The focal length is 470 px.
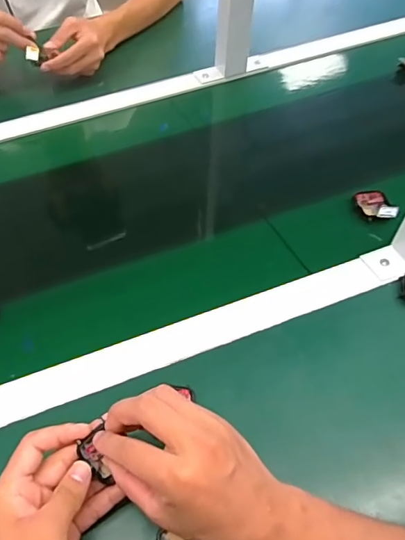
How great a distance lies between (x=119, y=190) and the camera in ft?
3.648

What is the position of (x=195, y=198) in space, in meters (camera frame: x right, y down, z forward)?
(-0.021, -0.168, 1.133)

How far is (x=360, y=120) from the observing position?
85.0 centimetres

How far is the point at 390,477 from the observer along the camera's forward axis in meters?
0.398

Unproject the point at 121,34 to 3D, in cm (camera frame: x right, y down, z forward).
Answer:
(-13.9, -39.9, 80.4)

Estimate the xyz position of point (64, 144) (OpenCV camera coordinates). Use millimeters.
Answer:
(-317, -286, 1056)

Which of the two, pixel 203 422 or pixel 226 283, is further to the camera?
pixel 226 283

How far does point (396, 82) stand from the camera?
2.631 feet

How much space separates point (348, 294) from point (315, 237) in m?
0.090

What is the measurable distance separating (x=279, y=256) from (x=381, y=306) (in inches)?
4.81

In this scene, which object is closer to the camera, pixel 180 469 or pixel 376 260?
pixel 180 469

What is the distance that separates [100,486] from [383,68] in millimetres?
751

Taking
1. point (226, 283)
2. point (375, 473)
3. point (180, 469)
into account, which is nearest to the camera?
point (180, 469)

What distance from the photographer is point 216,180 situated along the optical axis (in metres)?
0.956

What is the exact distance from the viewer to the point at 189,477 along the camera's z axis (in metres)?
0.284

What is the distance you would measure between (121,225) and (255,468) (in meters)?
0.871

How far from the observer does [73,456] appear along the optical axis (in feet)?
1.116

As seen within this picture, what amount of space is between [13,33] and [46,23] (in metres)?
0.265

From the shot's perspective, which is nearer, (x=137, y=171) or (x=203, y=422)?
(x=203, y=422)

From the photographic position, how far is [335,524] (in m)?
0.315

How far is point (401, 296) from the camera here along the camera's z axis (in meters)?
0.505

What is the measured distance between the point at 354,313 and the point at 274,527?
240mm

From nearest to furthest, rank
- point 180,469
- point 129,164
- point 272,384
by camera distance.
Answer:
1. point 180,469
2. point 272,384
3. point 129,164
